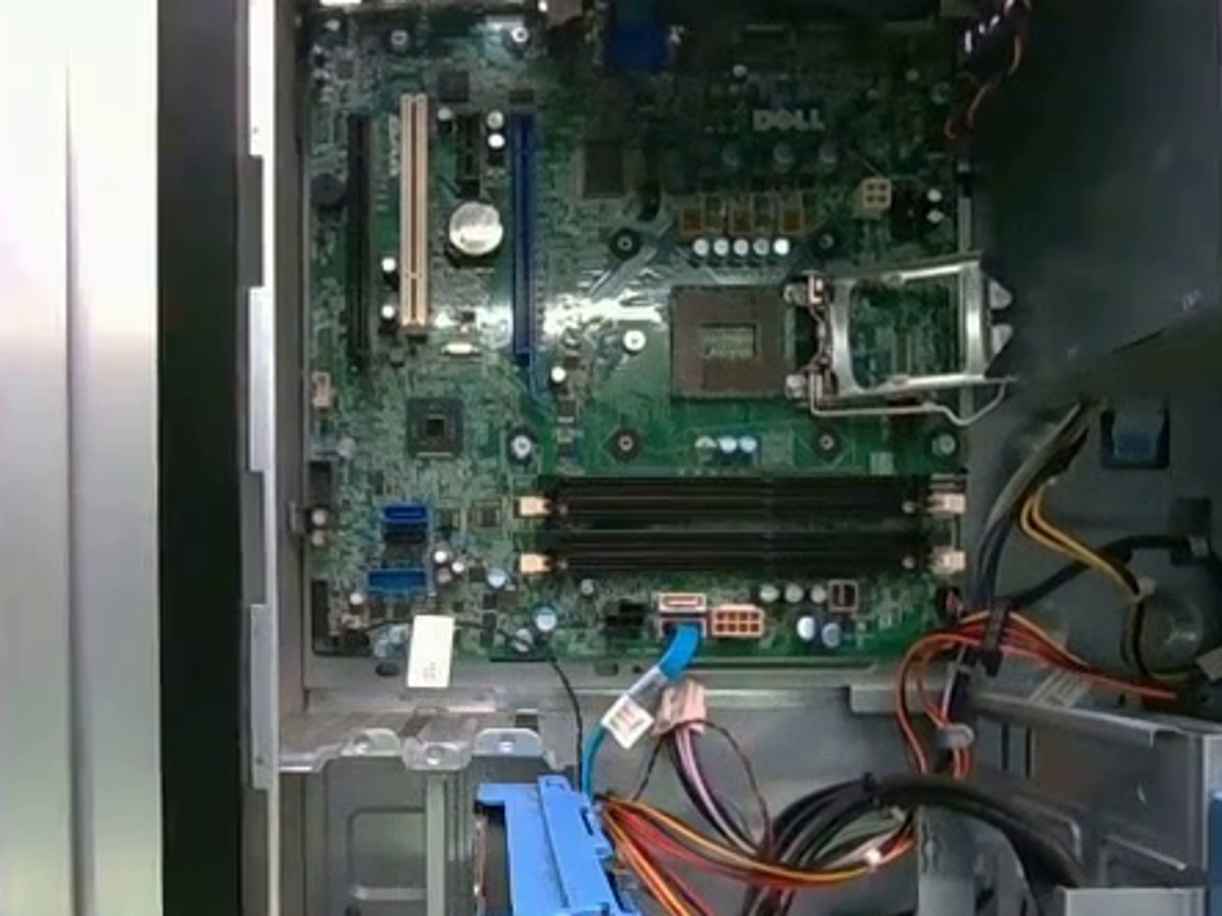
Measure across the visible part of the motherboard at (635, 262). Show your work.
True size: about 22.6 cm
Edge pixels: (630, 653), (638, 49)
Size in pixels = sqrt((638 - 630)^2 + (653 - 49)^2) = 604 px
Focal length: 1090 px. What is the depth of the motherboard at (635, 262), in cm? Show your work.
Depth = focal length * true size / size in pixels = 1090 * 22.6 / 604 = 40.8 cm
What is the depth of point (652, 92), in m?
0.406
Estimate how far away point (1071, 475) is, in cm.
41.2
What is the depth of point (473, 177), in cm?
40.2
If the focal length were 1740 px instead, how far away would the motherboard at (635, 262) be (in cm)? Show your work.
Depth = focal length * true size / size in pixels = 1740 * 22.6 / 604 = 65.1 cm
